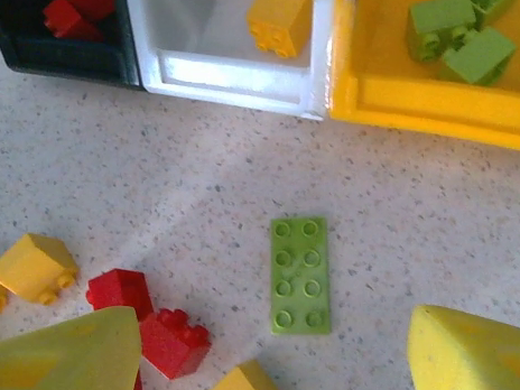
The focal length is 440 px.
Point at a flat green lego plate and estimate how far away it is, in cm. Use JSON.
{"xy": [300, 275], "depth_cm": 24.1}
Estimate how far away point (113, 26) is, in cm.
34.1
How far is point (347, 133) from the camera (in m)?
0.270
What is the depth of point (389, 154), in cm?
26.0
